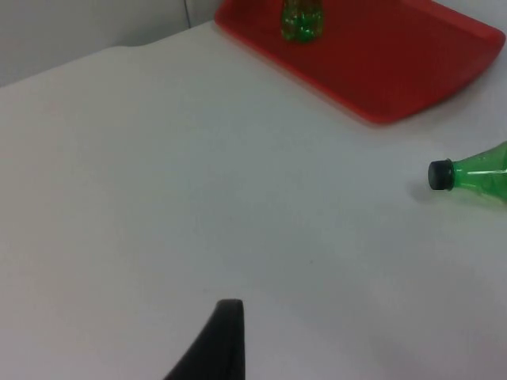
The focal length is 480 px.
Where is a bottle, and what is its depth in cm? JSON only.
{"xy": [302, 15], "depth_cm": 66.9}
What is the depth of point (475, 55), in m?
0.644
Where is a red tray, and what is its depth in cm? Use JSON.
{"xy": [390, 58], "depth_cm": 65.4}
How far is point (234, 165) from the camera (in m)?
0.550
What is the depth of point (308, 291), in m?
0.439
